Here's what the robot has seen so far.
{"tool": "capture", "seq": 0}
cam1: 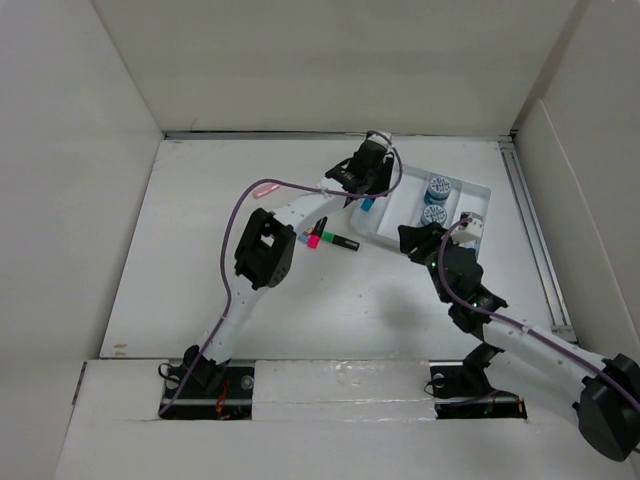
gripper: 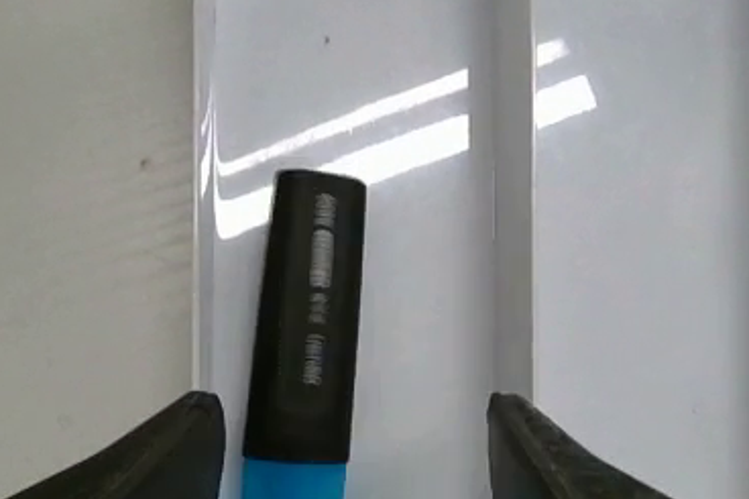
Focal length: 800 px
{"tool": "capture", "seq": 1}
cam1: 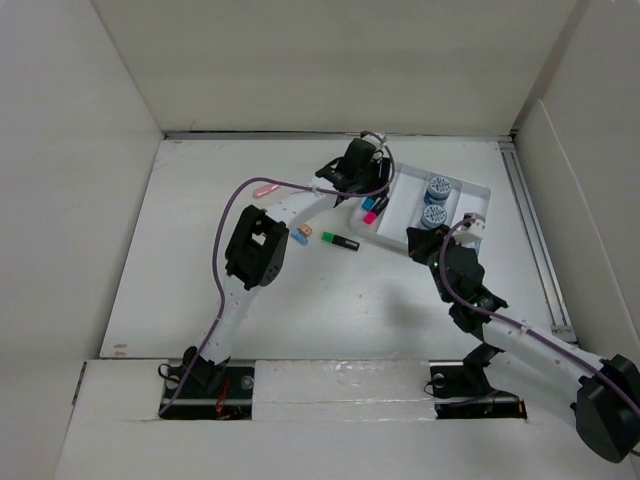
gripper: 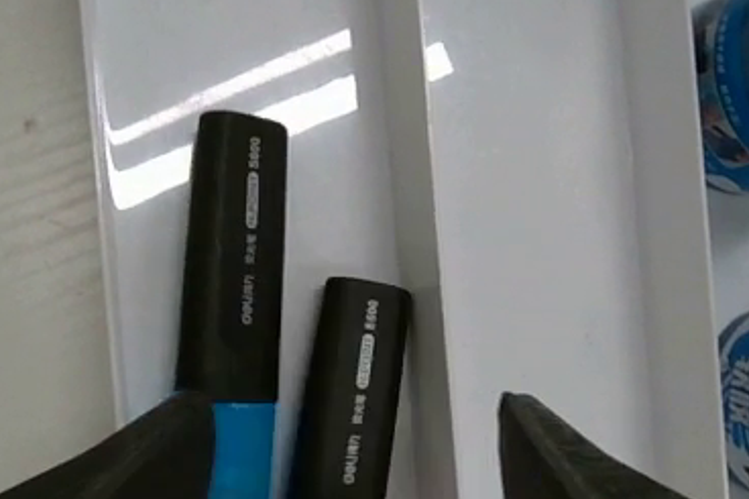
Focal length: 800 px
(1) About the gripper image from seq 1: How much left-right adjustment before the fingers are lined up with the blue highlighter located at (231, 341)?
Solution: Left: 3.2 cm.
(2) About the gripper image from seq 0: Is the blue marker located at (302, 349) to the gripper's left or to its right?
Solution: Left.
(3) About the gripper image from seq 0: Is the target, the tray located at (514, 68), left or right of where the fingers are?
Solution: Right.
